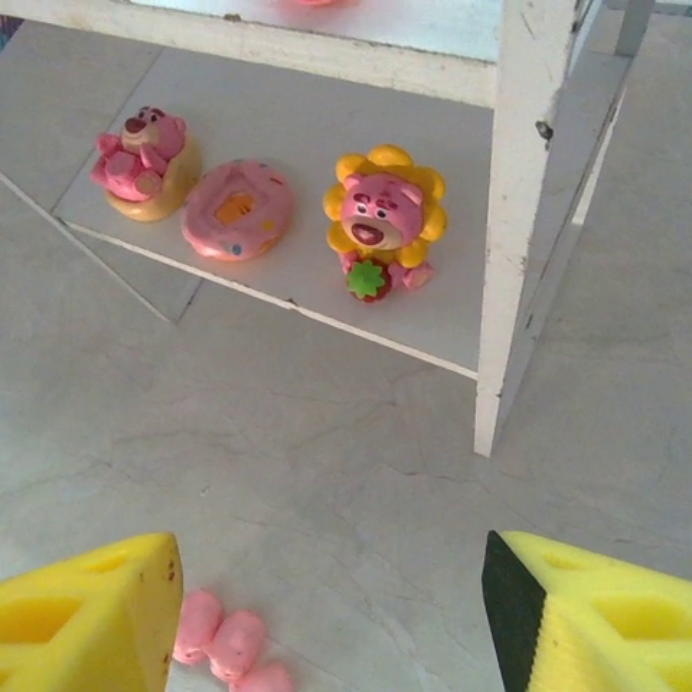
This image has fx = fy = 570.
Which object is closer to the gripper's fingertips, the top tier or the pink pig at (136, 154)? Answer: the top tier
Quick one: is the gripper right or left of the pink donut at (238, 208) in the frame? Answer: right
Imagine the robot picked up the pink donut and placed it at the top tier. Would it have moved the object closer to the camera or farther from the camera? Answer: closer
